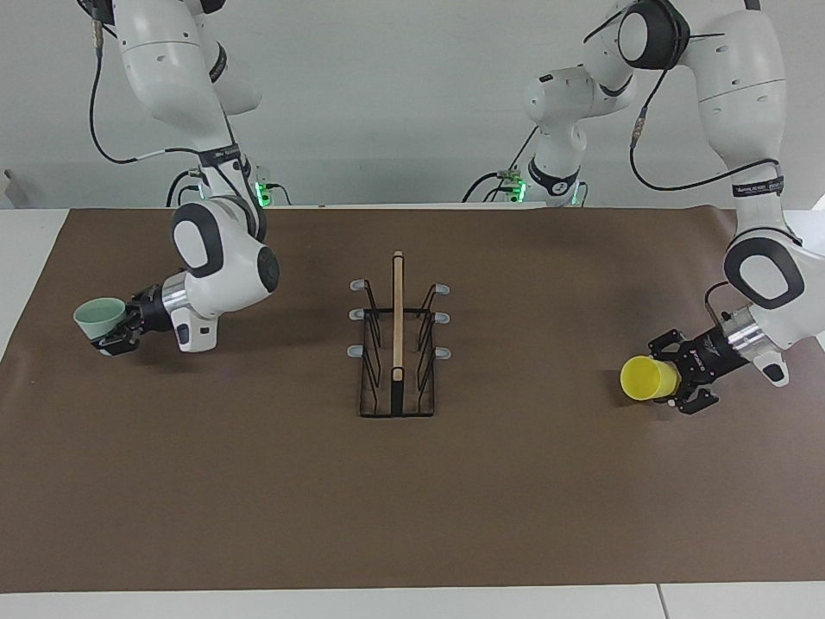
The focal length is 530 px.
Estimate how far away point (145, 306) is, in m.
0.84
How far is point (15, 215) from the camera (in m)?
1.21
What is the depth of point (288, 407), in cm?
95.0
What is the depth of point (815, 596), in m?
0.79
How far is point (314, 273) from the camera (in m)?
1.13
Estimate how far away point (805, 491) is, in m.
0.88
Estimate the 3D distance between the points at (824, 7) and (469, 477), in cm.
173.7
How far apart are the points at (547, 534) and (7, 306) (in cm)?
110.2
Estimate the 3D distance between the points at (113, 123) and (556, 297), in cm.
151.5
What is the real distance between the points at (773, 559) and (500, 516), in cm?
41.8
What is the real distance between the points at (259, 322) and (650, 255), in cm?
85.5
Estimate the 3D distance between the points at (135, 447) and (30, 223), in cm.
64.8
